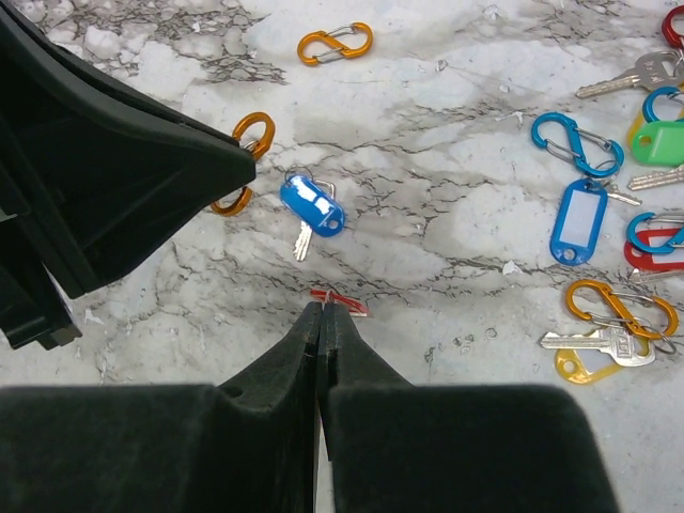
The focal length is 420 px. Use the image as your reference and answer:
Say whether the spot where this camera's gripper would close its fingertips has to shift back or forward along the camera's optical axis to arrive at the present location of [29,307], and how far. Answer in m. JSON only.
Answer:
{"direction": "back", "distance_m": 0.033}

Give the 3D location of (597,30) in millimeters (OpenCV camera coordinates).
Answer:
(149, -134, 244)

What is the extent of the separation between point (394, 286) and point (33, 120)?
18.6cm

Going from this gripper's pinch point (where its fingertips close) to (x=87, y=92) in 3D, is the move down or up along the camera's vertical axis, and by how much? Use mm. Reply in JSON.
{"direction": "up", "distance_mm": 61}

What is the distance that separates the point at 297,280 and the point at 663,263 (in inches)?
7.81

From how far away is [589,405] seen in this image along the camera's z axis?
21.4 cm

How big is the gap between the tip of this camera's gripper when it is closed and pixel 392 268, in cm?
10.6

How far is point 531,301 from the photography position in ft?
0.748

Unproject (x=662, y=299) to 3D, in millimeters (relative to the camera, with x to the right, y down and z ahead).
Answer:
(159, 21, 208)

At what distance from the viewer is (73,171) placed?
0.122 m

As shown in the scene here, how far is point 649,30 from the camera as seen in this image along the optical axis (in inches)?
9.35

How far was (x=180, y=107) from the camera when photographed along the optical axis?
30.1 cm

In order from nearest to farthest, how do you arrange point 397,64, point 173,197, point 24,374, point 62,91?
point 62,91 < point 173,197 < point 397,64 < point 24,374

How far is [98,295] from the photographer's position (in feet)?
0.953

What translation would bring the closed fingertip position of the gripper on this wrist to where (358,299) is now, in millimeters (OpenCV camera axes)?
(15, 6, 100)

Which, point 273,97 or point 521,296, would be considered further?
point 273,97

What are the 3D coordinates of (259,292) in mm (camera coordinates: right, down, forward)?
(-53, 21, 264)

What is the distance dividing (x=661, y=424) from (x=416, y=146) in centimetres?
19.5

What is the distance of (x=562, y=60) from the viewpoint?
0.806ft

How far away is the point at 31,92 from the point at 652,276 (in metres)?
0.265

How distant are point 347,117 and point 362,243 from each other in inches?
3.29

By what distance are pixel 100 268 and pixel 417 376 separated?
0.547ft

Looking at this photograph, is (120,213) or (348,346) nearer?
(348,346)

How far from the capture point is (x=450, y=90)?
0.258 m

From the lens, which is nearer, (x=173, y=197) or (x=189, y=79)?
(x=173, y=197)

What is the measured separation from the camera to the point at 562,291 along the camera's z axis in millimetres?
225

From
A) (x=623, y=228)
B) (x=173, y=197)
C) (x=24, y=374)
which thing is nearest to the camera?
(x=173, y=197)
